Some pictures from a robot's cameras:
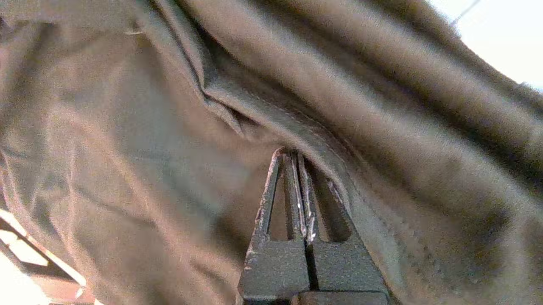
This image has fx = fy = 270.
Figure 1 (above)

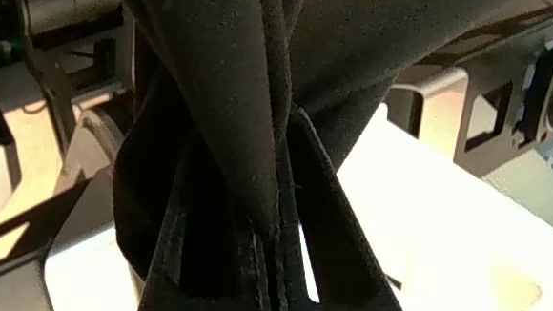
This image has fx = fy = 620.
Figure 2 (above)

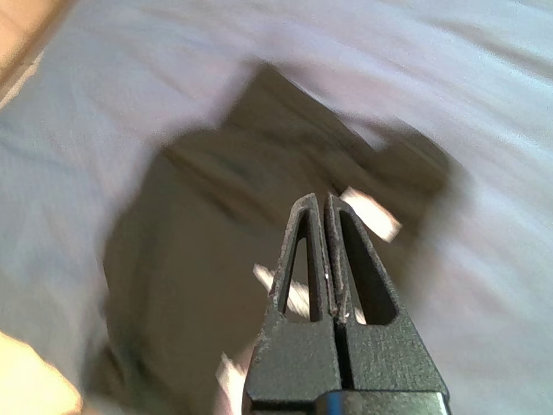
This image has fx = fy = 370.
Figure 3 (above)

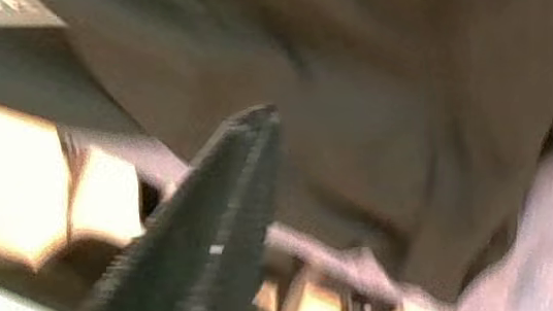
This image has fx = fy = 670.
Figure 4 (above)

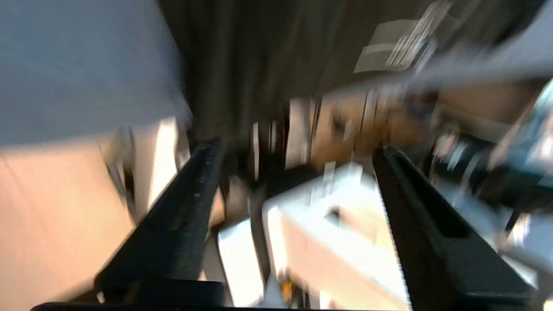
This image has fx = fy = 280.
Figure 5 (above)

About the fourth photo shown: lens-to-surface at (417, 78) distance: 192 mm.
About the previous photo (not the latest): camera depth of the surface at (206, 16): 204 mm.
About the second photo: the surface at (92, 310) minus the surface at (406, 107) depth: -136 mm.
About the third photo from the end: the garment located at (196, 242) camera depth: 329 mm.
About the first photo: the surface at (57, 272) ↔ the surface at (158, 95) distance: 375 mm.
